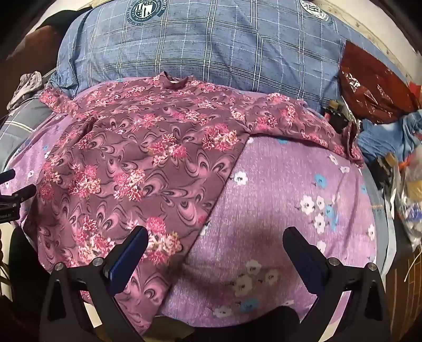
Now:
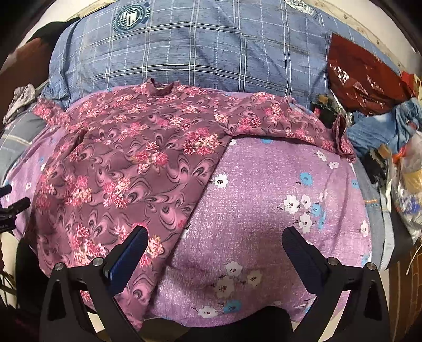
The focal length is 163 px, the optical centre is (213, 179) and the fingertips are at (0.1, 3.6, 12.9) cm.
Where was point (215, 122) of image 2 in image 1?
[233, 119]
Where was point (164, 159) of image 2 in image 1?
[183, 151]
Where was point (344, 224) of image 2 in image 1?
[354, 227]
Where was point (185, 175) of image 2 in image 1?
[204, 170]
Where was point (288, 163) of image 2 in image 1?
[303, 164]
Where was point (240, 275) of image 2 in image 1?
[258, 273]
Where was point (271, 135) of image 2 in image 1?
[287, 136]
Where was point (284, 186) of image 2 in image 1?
[300, 186]
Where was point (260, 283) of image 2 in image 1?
[276, 282]
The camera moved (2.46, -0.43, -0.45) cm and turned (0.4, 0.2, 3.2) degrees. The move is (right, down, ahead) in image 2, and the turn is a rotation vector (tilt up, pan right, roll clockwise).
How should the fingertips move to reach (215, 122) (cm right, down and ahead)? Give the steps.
In image 1: (233, 119)
Lens distortion: small
Without the rotation = (233, 119) rotated by (-0.4, -0.2, -3.2) degrees = (229, 119)
Shift in x = 229 − 215 = 14 px
Pixels from centre = 229 − 213 = 16 px
Depth = (focal length × move right − pixels from centre × move ahead) ÷ shift = (163 × 2.46 − 16 × (-0.45)) ÷ 14 = (400.98 − (-7.2)) ÷ 14 = 408.18 ÷ 14 = 29.2 cm
Right of the camera ≈ 0.4 cm
Down from the camera ≈ -10.7 cm
Offset = (right, down, depth) − fingertips = (0.4, -10.7, 29.2) − (0.1, 3.6, 12.9) = (0.3, -14.3, 16.3) cm
If I closed now, would that point be between the fingertips? no
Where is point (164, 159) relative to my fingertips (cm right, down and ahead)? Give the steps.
In image 1: (183, 151)
Lens distortion: too large to triangulate
Estimated depth ≈ 22.8 cm
Right of the camera ≈ -7.2 cm
Down from the camera ≈ -3.0 cm
Offset = (right, down, depth) − fingertips = (-7.2, -3.0, 22.8) − (0.1, 3.6, 12.9) = (-7.3, -6.6, 9.9) cm
If I closed now, would that point be between the fingertips? no
